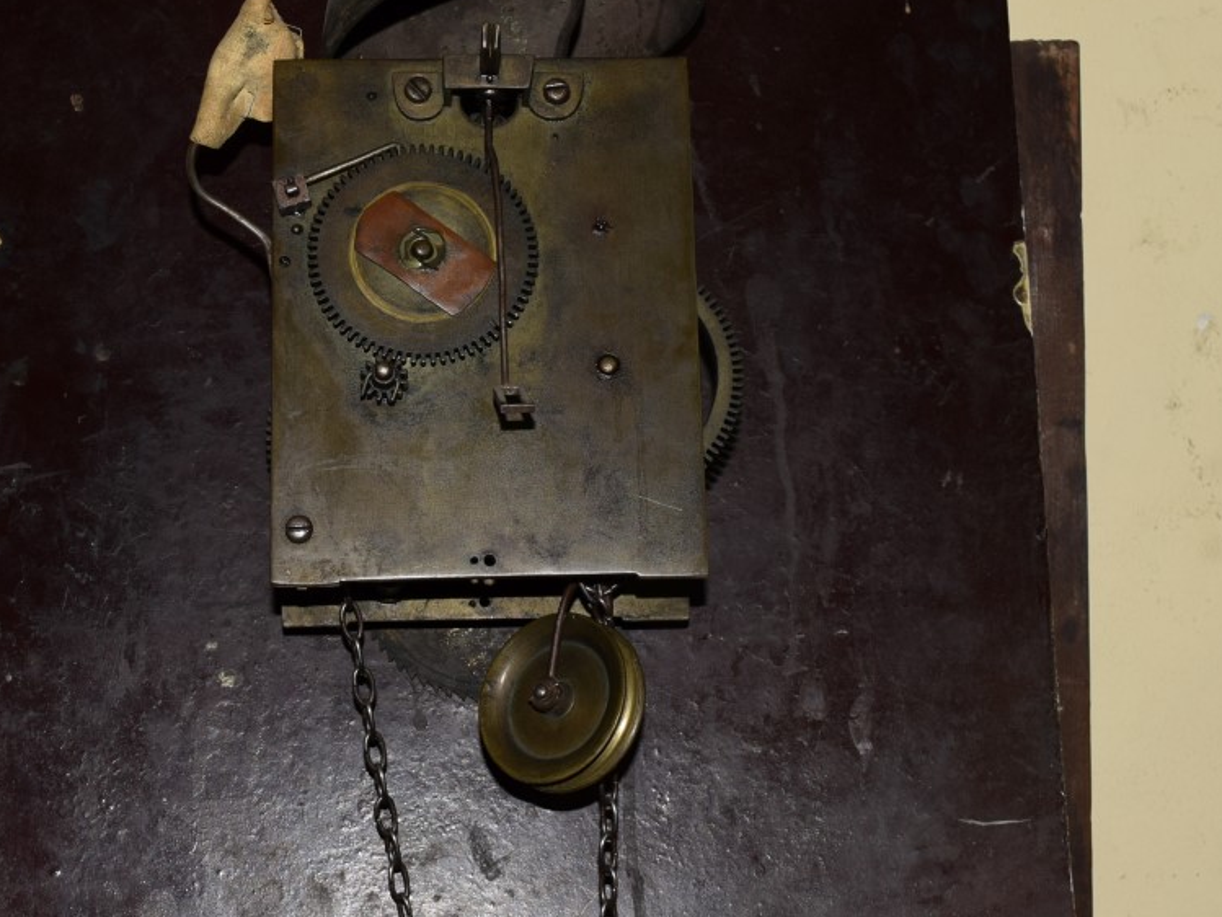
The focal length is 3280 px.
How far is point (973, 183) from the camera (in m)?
1.03
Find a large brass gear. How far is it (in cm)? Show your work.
Position in the image: (397, 304)
Edge pixels: (314, 294), (531, 217)
Size in the image = sqrt((531 - 314)**2 + (294 - 217)**2) = 230 px
Real size ~ 6.6 cm
Depth = focal length * real size / size in the image = 3280 * 6.6 / 230 = 94.1 cm
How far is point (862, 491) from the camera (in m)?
1.01
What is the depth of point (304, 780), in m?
0.98
